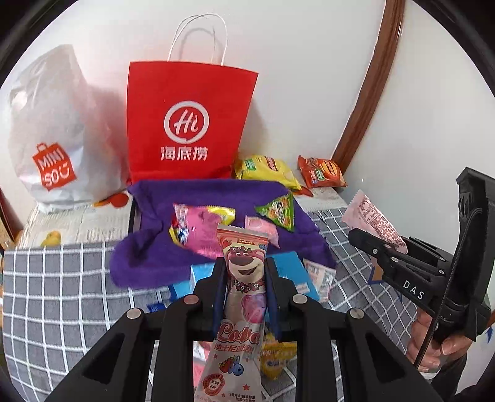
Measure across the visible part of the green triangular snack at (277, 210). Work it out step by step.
True size ≈ 6.1 cm
Opposite edges: (273, 200), (285, 228)
Apparent size = √((285 - 273)² + (228 - 200)²) = 30 px
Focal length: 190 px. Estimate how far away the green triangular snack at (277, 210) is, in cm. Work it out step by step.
Depth = focal length · true size / apparent size = 190 · 6.1 / 30 = 38.6 cm
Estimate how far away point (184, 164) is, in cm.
36.6
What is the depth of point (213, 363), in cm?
6.9
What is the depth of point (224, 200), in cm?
40.2
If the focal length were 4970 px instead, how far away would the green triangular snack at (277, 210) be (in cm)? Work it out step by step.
Depth = focal length · true size / apparent size = 4970 · 6.1 / 30 = 1010.6 cm
